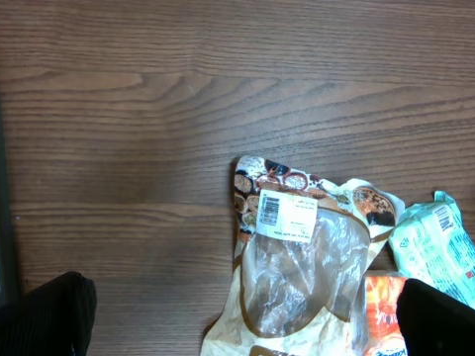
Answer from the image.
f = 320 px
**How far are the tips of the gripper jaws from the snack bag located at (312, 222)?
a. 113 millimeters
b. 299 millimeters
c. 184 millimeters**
c

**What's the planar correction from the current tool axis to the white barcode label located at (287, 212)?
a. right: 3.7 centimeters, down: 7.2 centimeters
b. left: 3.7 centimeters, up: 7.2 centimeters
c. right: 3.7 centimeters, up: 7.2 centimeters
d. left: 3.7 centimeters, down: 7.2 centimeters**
a

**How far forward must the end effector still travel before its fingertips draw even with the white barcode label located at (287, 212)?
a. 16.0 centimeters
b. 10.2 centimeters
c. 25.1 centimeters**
a

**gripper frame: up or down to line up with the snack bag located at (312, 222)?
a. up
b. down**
b

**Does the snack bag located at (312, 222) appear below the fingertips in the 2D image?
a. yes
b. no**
b

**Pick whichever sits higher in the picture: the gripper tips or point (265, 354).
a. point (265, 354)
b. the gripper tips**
b

